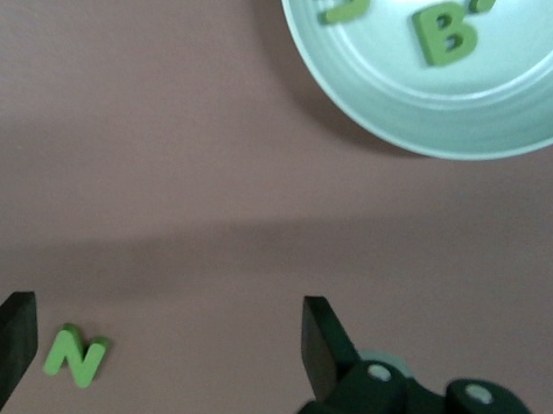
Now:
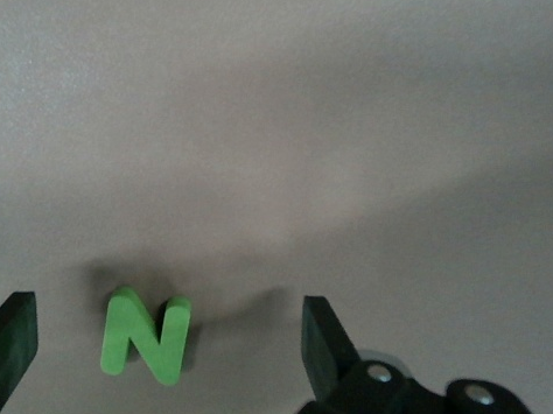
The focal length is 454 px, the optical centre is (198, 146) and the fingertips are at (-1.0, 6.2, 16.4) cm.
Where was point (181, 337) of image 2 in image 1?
[97, 361]
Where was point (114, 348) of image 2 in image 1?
[55, 359]
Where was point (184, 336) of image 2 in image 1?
[99, 361]
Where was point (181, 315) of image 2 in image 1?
[100, 349]
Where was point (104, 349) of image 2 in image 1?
[48, 359]
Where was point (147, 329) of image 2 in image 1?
[77, 353]
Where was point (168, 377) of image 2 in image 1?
[83, 383]
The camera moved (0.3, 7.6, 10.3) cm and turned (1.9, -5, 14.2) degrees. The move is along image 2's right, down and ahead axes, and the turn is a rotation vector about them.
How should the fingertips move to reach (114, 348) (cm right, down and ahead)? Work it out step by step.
In image 1: (55, 359)
Lens distortion: too large to triangulate
Depth ≈ 16.1 cm
Right of the camera = (x - centre x) · depth / focal length = (114 - 198) · 16.1 / 454 = -3.0 cm
Down from the camera = (y - centre y) · depth / focal length = (348 - 146) · 16.1 / 454 = 7.2 cm
From the fingertips = (right, down, depth) - fingertips = (-3.0, 7.2, 16.1) - (-1.0, 6.2, 16.4) = (-2.0, 1.0, -0.3) cm
Is that point where the fingertips would close? yes
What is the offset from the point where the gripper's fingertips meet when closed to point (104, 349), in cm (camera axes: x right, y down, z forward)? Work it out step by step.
In image 1: (48, 359)
Lens distortion: small
With the camera's turn undone = (48, 359) rotated by (-1.9, 5, -14.2) degrees = (146, 399)
Shift in y = 399 - 349 = 50 px
Pixels from centre = 399 - 146 = 253 px
Depth = (focal length · move down - pixels from centre · move ahead) / shift = (454 · 7.6 - 253 · 10.3) / 50 = (3450.4 - 2605.9) / 50 = 844.5 / 50 = 16.9 cm
Right of the camera = (x - centre x) · depth / focal length = (104 - 198) · 16.9 / 454 = -3.5 cm
Down from the camera = (y - centre y) · depth / focal length = (349 - 146) · 16.9 / 454 = 7.6 cm
From the fingertips = (right, down, depth) - fingertips = (-3.5, 7.6, 16.9) - (-1.0, 6.2, 16.4) = (-2.5, 1.4, 0.5) cm
Is that point where the fingertips would close? maybe
